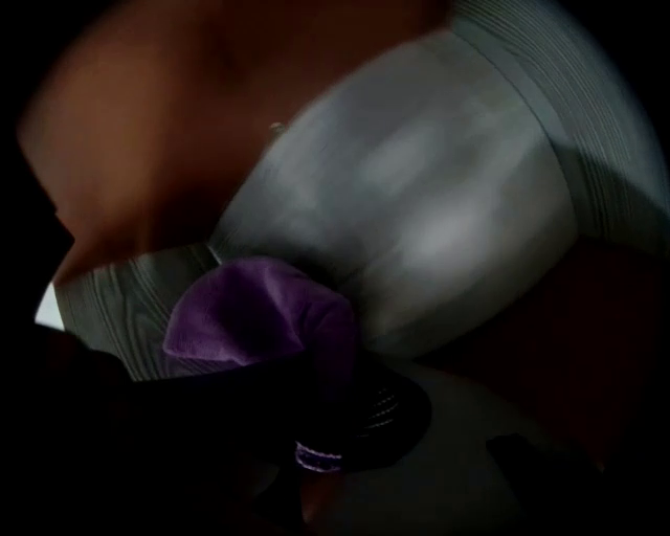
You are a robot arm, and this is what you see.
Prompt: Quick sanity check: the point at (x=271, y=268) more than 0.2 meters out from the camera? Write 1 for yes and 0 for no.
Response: 0

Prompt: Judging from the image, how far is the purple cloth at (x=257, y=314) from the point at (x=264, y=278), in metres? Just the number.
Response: 0.028

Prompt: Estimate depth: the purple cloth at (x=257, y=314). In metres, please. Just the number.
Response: 0.110

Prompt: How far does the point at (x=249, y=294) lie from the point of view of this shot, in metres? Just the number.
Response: 0.112

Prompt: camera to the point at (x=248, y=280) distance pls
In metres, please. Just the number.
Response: 0.112

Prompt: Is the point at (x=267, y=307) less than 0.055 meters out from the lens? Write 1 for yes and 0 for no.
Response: 0

